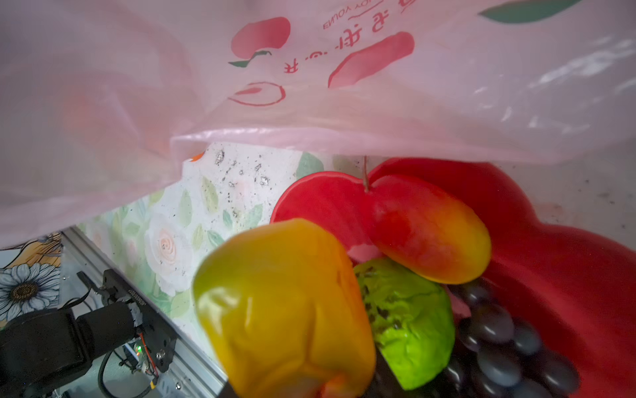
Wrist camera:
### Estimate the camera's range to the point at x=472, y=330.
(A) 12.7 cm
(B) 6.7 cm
A

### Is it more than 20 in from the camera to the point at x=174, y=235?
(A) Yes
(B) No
B

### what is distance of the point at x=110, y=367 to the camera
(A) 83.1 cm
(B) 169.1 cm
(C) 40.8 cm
C

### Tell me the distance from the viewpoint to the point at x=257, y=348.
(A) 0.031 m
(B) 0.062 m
B

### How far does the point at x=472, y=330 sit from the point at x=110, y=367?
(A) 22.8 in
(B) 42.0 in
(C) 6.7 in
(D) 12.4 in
A

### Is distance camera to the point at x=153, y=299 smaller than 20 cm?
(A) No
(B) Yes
A

